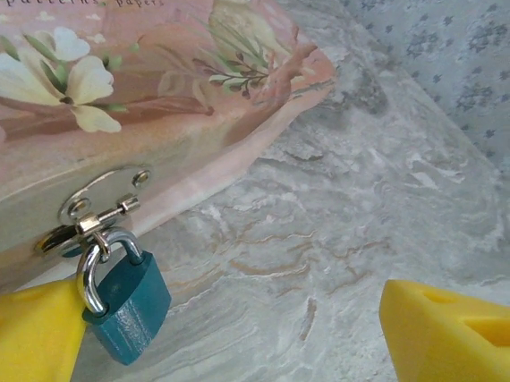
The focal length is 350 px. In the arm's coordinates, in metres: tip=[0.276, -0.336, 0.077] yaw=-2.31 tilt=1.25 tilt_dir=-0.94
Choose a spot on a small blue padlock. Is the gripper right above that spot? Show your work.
Small blue padlock: at (125, 297)
Spot straight below the gripper: (152, 354)
Offset right in the image ≈ -0.027 m
Offset up in the image ≈ -0.002 m
Image right, in the arm's axes = (cos(yaw), sin(yaw)) = (cos(-2.31), sin(-2.31)) = (-0.674, -0.739)
Image up, in the arm's axes = (-sin(yaw), cos(yaw)) = (0.739, -0.674)
Move = offset right × image right + offset up × image up = -0.027 × (-0.674, -0.739) + (-0.002) × (0.739, -0.674) = (0.017, 0.021) m
New position = tip + move = (0.276, -0.336) + (0.017, 0.021) = (0.293, -0.315) m
Length of the move = √(0.017² + 0.021²) = 0.027 m
Lined up (within 0.02 m)? 0.027 ≥ 0.02, so no
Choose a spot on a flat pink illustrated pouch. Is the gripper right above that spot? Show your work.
Flat pink illustrated pouch: at (116, 69)
Spot straight below the gripper: (152, 354)
Offset right in the image ≈ -0.047 m
Offset up in the image ≈ 0.035 m
Image right, in the arm's axes = (cos(yaw), sin(yaw)) = (cos(-2.31), sin(-2.31)) = (-0.674, -0.739)
Image up, in the arm's axes = (-sin(yaw), cos(yaw)) = (0.739, -0.674)
Move = offset right × image right + offset up × image up = -0.047 × (-0.674, -0.739) + 0.035 × (0.739, -0.674) = (0.058, 0.011) m
New position = tip + move = (0.276, -0.336) + (0.058, 0.011) = (0.334, -0.325) m
Length of the move = √(0.058² + 0.011²) = 0.059 m
Lined up (within 0.02 m)? 0.059 ≥ 0.02, so no
